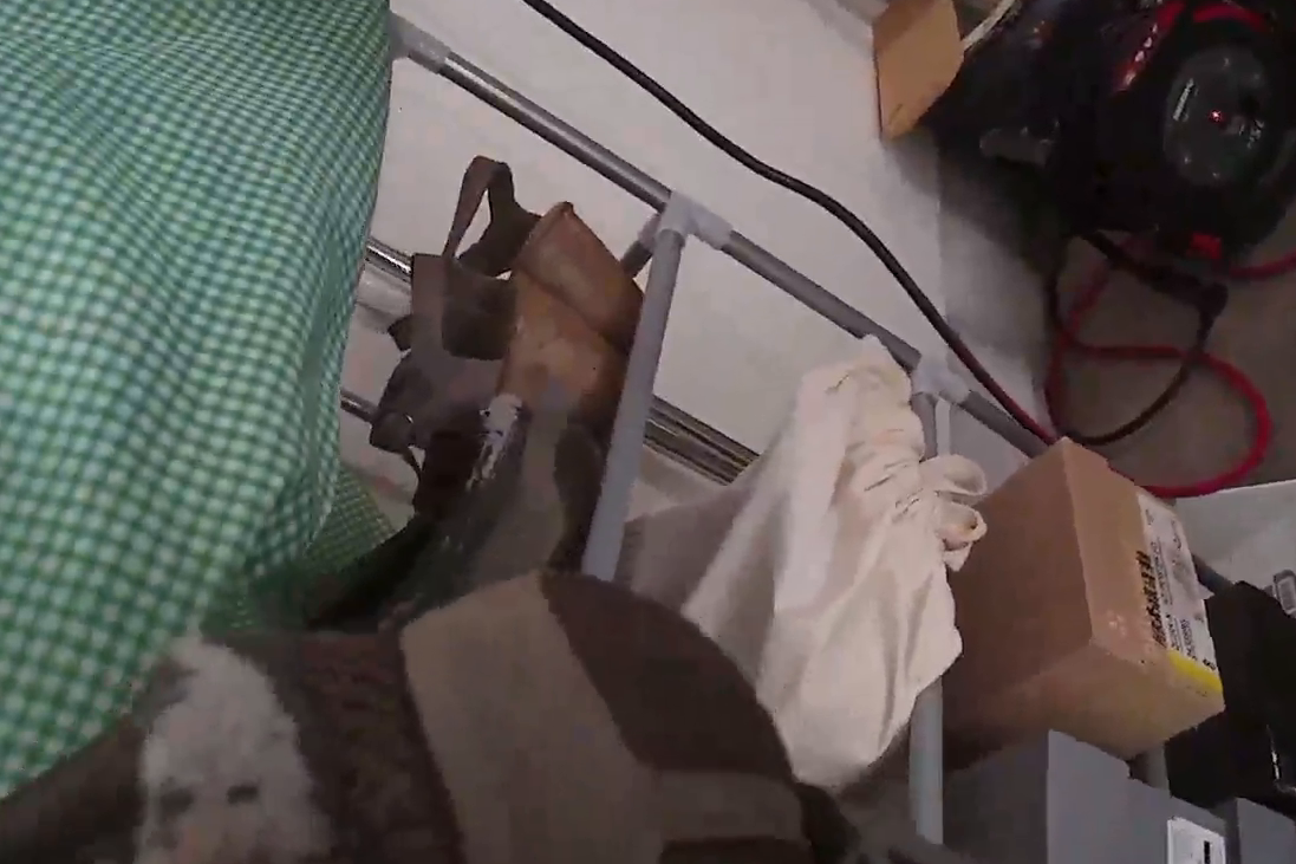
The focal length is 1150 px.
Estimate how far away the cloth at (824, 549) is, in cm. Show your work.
Actual size ≈ 12.8 cm
Endpoints: (752, 464), (936, 680)
Size in pixels = √((936 − 752)² + (680 − 464)²) = 284 px
Depth = focal length × actual size ÷ size in pixels = 1150 × 12.8 ÷ 284 = 51.8 cm
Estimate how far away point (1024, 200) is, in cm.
164.0
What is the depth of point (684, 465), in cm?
95.4
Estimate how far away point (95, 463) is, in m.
0.292
